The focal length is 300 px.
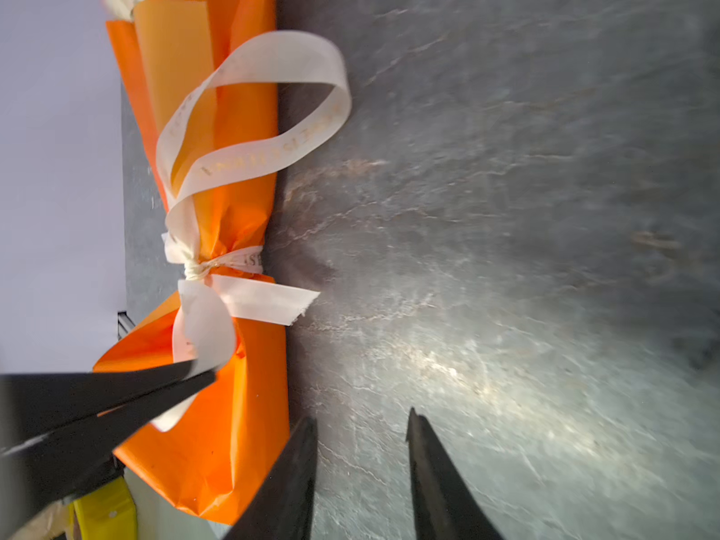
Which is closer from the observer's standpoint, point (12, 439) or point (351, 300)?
point (12, 439)

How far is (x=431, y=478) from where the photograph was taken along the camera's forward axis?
2.73 inches

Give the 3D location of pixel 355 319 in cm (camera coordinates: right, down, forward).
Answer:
(-0.3, 3.2, 21.3)

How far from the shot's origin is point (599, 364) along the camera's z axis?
0.127 m

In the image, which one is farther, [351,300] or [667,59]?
[351,300]

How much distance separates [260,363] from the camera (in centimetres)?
21.7

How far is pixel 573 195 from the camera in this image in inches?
5.00

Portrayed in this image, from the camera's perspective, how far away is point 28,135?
494 millimetres

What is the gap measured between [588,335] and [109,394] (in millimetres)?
190

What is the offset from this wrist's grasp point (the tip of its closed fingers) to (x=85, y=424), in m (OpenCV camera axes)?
(-0.093, 0.001, 0.009)

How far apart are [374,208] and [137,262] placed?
0.534 meters

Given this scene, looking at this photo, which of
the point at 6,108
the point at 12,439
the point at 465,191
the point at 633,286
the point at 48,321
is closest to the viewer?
the point at 12,439

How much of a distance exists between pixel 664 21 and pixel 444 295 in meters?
0.132

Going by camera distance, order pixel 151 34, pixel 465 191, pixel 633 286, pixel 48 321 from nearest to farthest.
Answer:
pixel 633 286 < pixel 465 191 < pixel 151 34 < pixel 48 321

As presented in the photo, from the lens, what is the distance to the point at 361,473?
0.728ft

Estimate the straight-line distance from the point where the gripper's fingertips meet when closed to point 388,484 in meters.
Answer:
0.143

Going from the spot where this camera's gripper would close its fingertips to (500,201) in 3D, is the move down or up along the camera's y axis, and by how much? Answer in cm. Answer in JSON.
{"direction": "up", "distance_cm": 7.9}

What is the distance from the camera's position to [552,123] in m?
0.129

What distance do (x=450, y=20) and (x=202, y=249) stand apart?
216 mm

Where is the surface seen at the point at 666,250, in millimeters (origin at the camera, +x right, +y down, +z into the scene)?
(113, -7, 111)

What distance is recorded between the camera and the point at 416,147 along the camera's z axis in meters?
0.172

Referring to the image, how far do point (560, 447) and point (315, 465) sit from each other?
0.378 feet

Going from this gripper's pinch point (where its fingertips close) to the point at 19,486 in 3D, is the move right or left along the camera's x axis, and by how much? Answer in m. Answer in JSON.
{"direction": "left", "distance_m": 0.099}

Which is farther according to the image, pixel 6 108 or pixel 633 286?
pixel 6 108

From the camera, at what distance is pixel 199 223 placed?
22.9 centimetres

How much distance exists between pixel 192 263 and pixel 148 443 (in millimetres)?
123

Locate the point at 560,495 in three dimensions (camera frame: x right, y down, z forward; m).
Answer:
(0.092, 0.097, 0.141)
